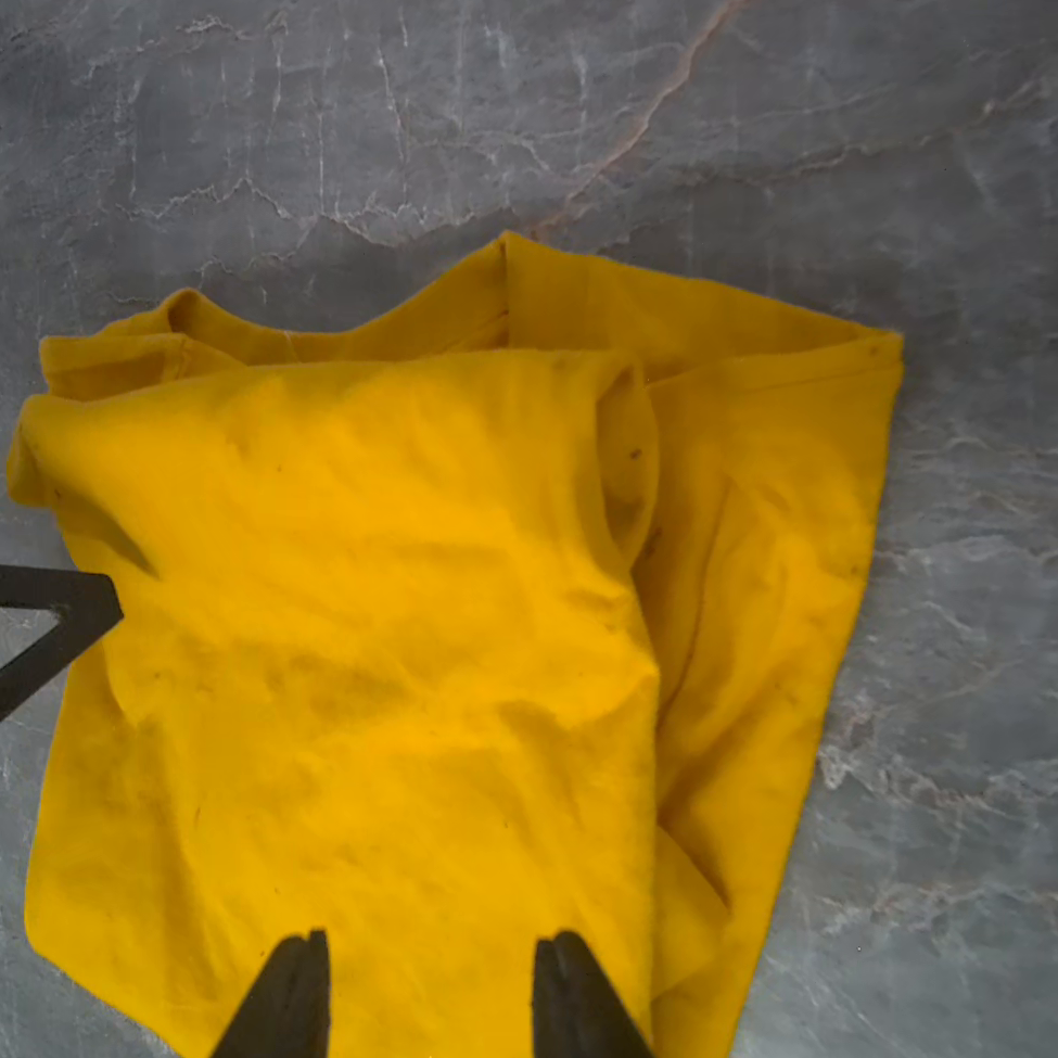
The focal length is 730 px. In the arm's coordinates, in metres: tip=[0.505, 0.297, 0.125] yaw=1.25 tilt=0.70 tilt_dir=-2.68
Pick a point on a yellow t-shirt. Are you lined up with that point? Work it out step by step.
Yellow t-shirt: at (482, 545)
Spot straight below the gripper: (605, 813)
Offset right in the picture ≈ -0.025 m
Offset up in the picture ≈ 0.054 m
Picture right, in the arm's axes = (cos(yaw), sin(yaw)) = (cos(1.25), sin(1.25)) = (0.315, 0.949)
Picture up, in the arm's axes = (-sin(yaw), cos(yaw)) = (-0.949, 0.315)
Move = offset right * picture right + offset up * picture up = -0.025 * (0.315, 0.949) + 0.054 * (-0.949, 0.315) = (-0.059, -0.007) m
Target = tip + move = (0.505, 0.297) + (-0.059, -0.007) = (0.446, 0.290) m
Distance to move = sqrt((-0.059)^2 + (-0.007)^2) = 0.059 m
Lined up (within 0.02 m)? 0.059 >= 0.02, so no
